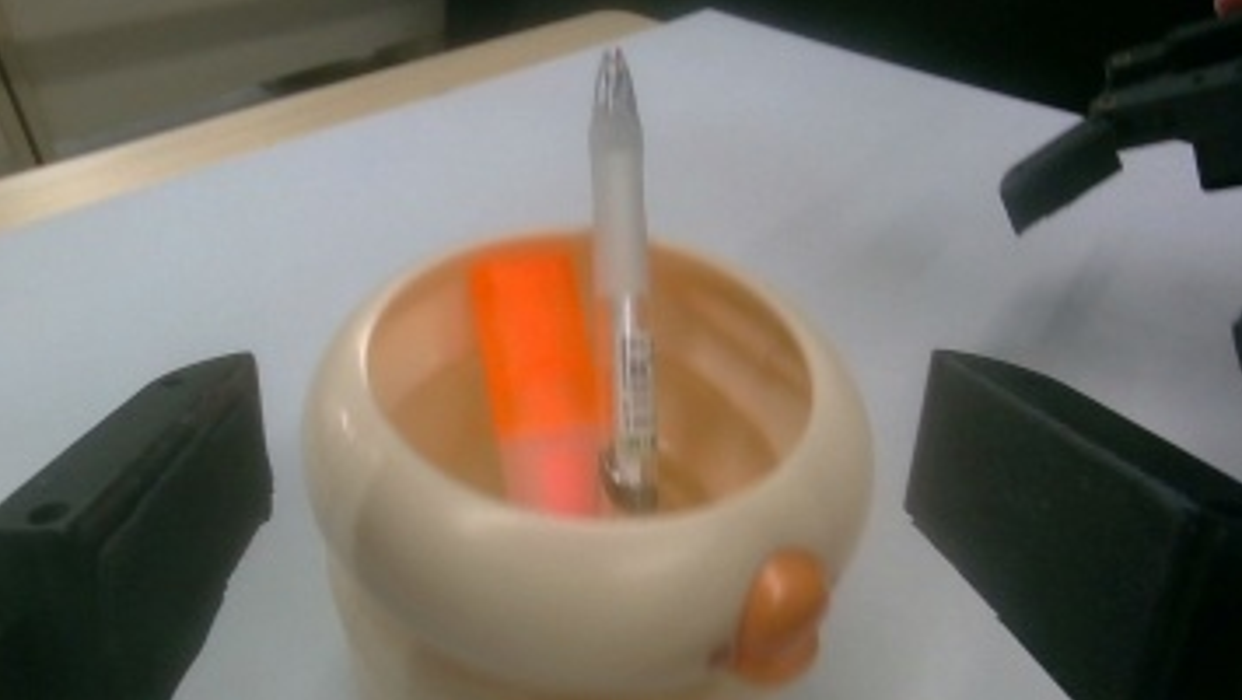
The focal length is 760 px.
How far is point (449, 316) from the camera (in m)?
0.160
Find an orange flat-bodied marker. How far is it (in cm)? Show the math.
Location: (537, 379)
Opposite edges: (486, 394), (596, 373)
Size in the image = √((596 − 486)² + (394 − 373)²) = 112 px
True size ≈ 2.3 cm
Depth = focal length × true size / size in the image = 760 × 2.3 / 112 = 15.6 cm
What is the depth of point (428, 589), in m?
0.110
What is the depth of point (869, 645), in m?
0.198
